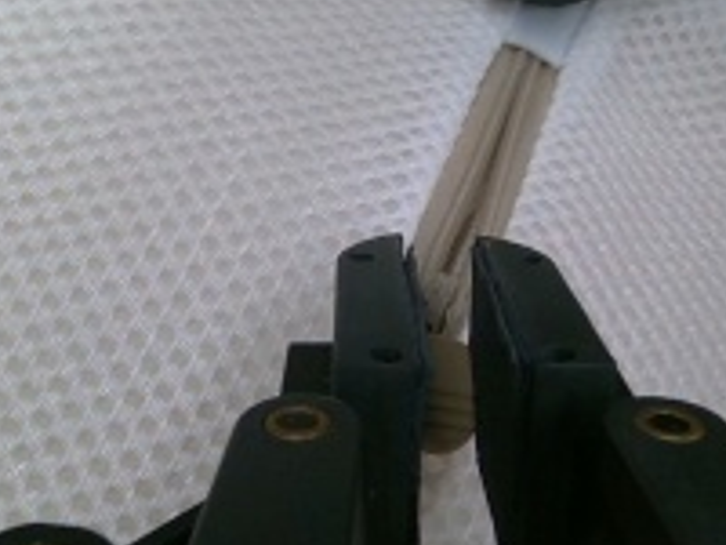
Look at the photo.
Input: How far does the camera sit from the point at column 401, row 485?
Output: 7.8 centimeters
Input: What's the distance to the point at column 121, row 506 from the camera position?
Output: 11.6 centimeters
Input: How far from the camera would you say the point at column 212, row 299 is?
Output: 12.9 centimeters
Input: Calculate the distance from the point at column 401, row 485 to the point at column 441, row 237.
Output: 6.8 centimeters
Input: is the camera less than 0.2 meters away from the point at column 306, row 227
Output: yep
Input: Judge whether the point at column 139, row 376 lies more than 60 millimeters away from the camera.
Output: yep
